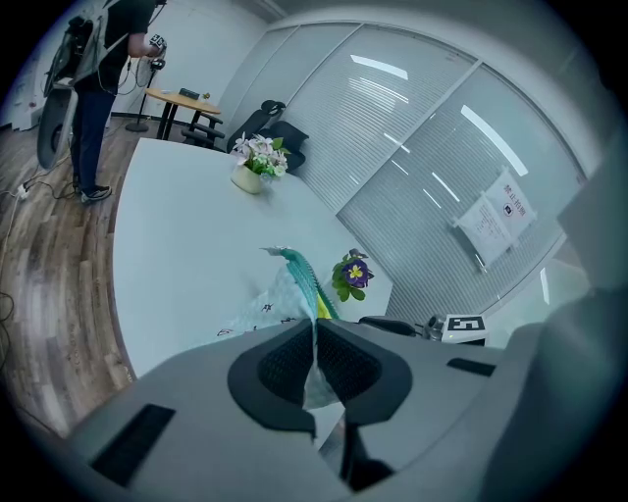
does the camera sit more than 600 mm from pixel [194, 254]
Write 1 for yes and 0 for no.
0

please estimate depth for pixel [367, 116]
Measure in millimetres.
About 762 mm.

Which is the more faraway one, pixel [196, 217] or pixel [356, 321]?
Pixel [356, 321].

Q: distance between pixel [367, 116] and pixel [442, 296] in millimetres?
About 1242 mm.

